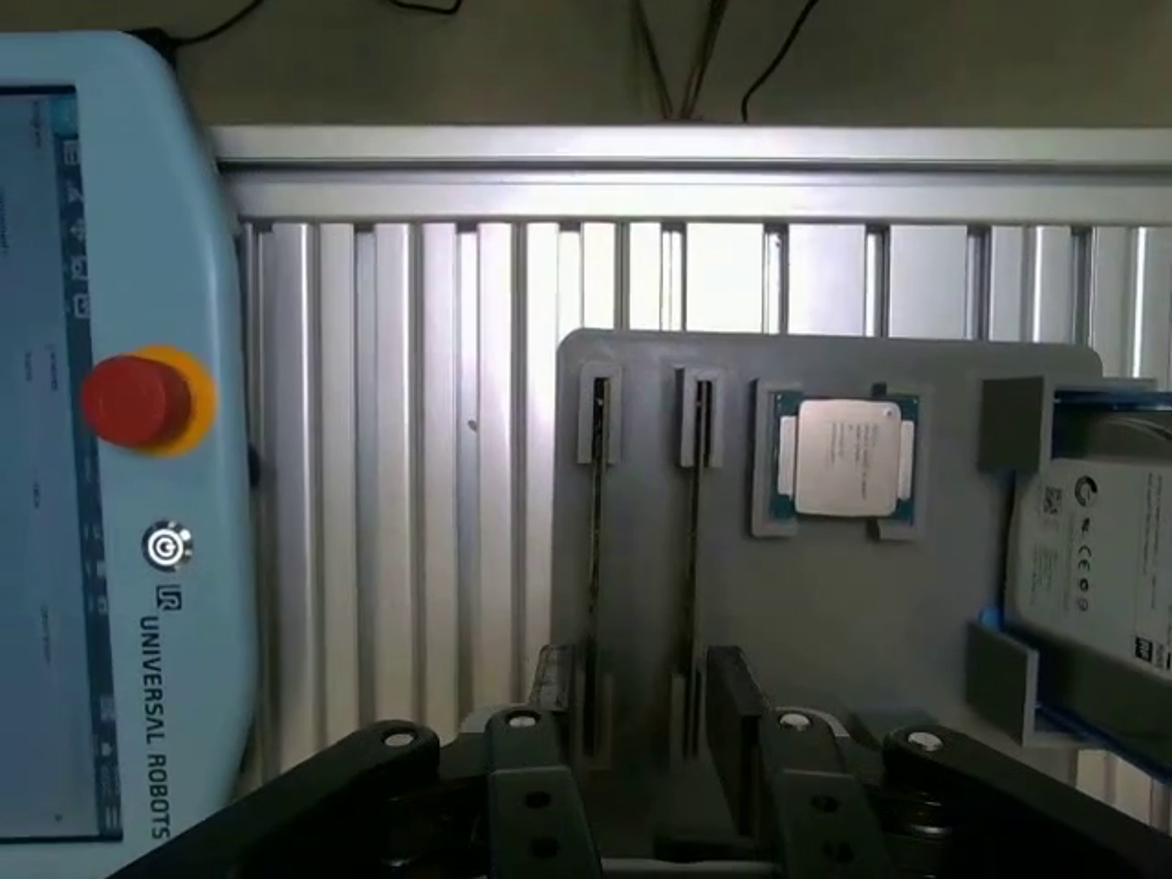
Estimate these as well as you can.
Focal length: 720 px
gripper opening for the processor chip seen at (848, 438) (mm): 37
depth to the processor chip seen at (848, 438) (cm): 26
